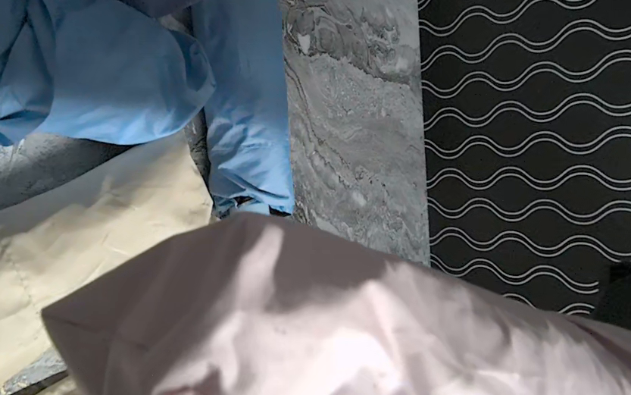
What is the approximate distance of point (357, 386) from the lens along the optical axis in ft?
0.305

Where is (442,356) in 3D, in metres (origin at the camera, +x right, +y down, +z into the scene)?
(0.024, 0.029, 0.106)

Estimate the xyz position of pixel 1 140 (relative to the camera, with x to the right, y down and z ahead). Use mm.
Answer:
(-154, -26, 227)

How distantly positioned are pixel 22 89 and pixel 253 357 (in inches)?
7.09

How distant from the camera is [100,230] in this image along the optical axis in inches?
9.58

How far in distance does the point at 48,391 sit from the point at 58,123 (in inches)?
5.40

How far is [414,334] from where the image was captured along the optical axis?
0.104 metres

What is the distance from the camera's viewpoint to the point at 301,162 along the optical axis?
488 mm

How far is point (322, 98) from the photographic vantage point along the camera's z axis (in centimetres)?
51.7

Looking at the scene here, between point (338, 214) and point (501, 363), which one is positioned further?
point (338, 214)

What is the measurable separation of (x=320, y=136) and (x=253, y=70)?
0.175m

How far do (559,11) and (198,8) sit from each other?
533mm

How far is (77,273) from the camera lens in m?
0.232

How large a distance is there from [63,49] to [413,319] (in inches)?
7.78

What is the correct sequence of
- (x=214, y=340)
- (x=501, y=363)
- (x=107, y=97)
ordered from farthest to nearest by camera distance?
(x=107, y=97) → (x=501, y=363) → (x=214, y=340)

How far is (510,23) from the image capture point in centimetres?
73.0

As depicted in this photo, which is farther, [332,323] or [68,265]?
[68,265]

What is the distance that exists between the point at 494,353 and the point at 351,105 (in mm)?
471

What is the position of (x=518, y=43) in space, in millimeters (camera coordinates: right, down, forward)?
(258, -190, 729)

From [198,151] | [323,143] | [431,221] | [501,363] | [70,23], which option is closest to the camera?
[501,363]

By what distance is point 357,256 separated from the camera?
0.107m

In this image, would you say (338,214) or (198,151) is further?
(338,214)

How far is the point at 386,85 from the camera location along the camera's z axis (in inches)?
25.42
